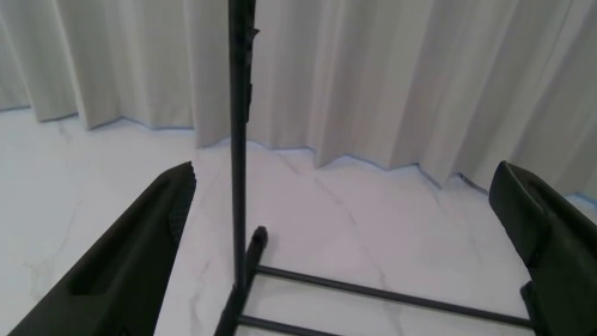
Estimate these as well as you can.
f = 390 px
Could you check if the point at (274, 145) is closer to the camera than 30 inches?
nope
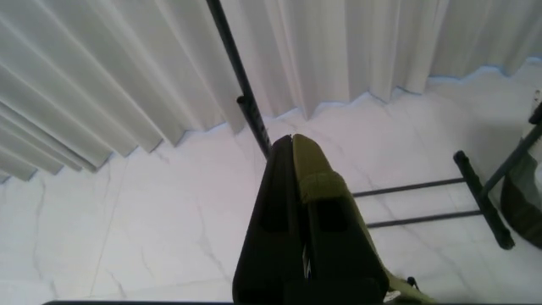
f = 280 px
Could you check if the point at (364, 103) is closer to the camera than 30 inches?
nope
